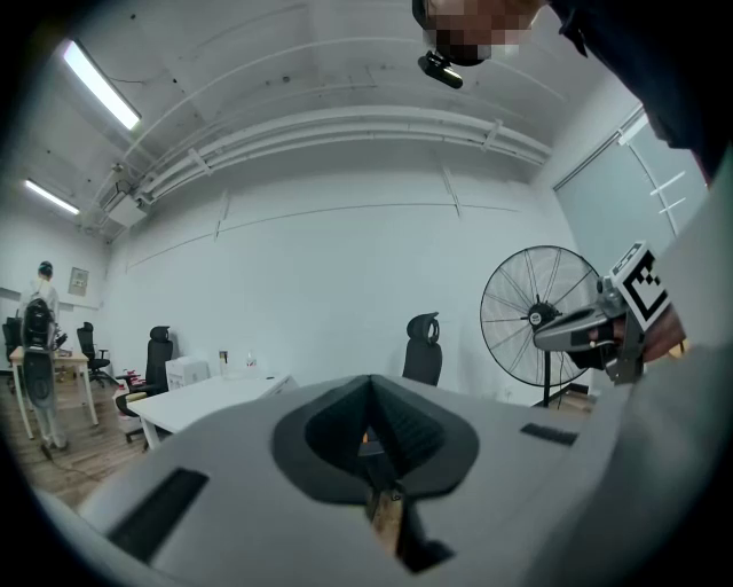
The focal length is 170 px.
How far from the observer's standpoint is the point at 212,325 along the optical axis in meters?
1.283

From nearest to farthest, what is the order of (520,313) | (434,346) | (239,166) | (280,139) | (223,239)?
(434,346) → (520,313) → (280,139) → (223,239) → (239,166)

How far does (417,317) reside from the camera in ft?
3.411

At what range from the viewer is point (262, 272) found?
4.499 feet

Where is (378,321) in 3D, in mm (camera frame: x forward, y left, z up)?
(1296, -92, -233)

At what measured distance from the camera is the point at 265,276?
1.364 m

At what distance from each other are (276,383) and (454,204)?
216.2cm

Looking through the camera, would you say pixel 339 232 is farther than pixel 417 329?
Yes

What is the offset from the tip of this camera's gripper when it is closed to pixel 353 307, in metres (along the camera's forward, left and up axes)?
(1.204, 0.108, -0.076)

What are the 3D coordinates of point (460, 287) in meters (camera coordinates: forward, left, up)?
(1.352, -0.801, 0.033)

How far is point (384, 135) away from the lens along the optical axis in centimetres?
125.8

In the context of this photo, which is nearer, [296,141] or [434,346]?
[434,346]

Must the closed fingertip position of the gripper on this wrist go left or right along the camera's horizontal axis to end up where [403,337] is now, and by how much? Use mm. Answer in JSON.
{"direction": "right", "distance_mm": 277}

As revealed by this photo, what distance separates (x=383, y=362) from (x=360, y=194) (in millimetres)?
1505

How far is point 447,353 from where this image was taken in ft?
4.113

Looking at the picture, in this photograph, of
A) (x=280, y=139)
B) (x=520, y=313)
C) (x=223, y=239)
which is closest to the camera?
(x=520, y=313)

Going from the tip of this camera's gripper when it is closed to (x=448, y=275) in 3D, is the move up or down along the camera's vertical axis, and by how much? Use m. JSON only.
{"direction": "up", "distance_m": 0.183}

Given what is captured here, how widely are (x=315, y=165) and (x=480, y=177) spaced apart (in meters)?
1.919

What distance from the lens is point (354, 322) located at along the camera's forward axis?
1.294 metres

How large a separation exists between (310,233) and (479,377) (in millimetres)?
1913

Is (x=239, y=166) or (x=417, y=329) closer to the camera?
(x=417, y=329)

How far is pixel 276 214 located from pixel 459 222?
176.6 cm

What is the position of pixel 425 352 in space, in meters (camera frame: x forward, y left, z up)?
(0.813, -0.297, -0.309)

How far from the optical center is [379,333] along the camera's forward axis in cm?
127.9

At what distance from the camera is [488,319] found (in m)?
0.993

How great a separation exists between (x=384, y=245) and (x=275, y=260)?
94.9cm

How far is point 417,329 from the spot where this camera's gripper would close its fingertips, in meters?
0.916
